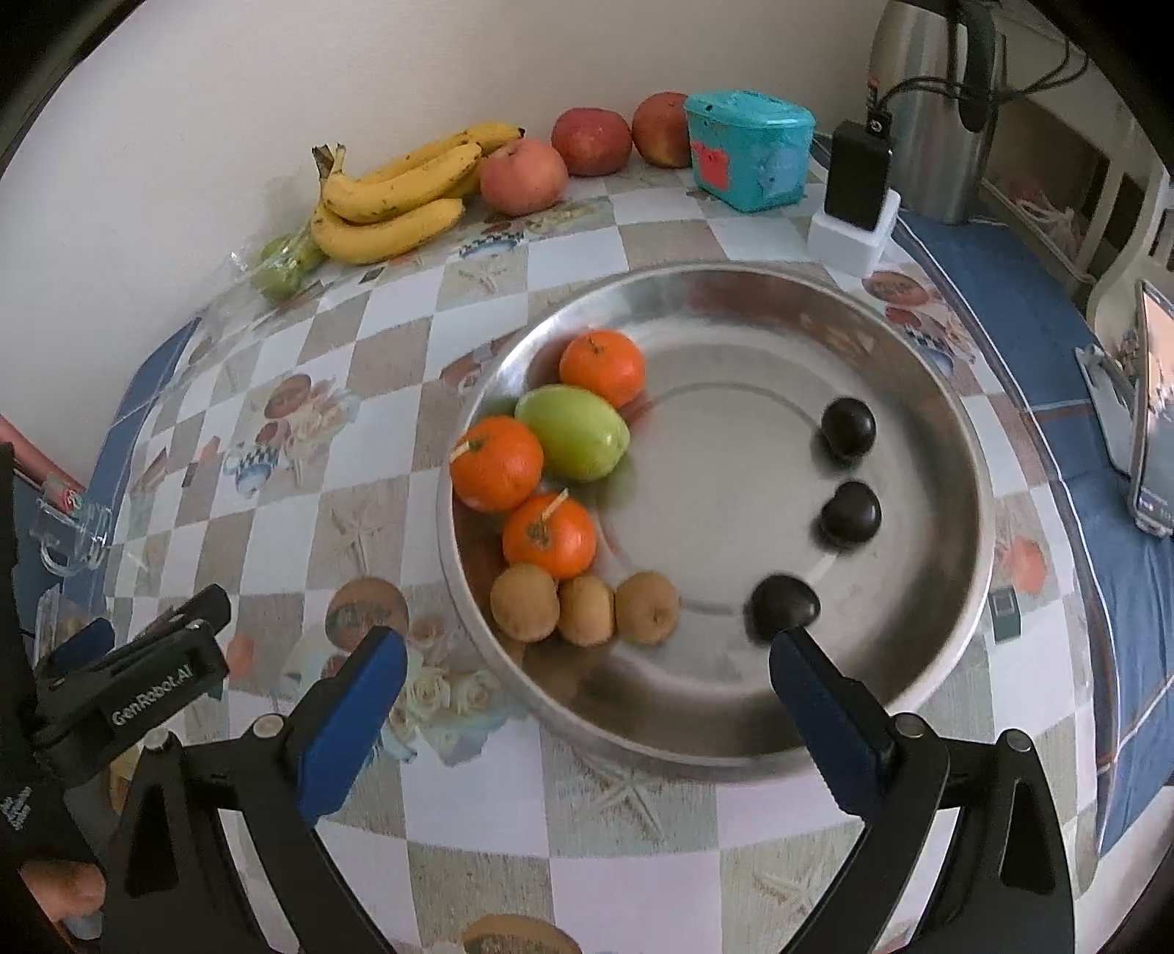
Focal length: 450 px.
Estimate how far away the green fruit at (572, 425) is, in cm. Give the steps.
Actual size ≈ 4.6 cm
Edge pixels: (550, 385), (602, 479)
Size in pixels = √((602 - 550)² + (479 - 385)²) = 107 px
Depth = focal length · actual size / size in pixels = 450 · 4.6 / 107 = 19.3 cm
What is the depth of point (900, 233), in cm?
24.6
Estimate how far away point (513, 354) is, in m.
0.206
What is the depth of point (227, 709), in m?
0.189
